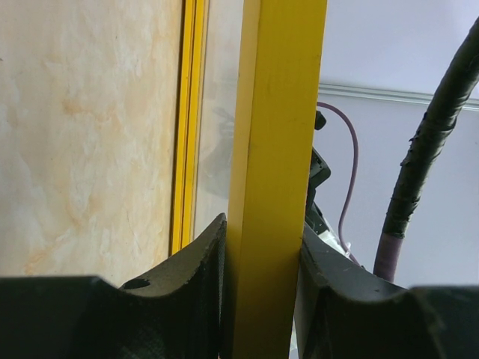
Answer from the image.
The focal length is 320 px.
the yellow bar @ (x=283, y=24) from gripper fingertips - 88 mm.
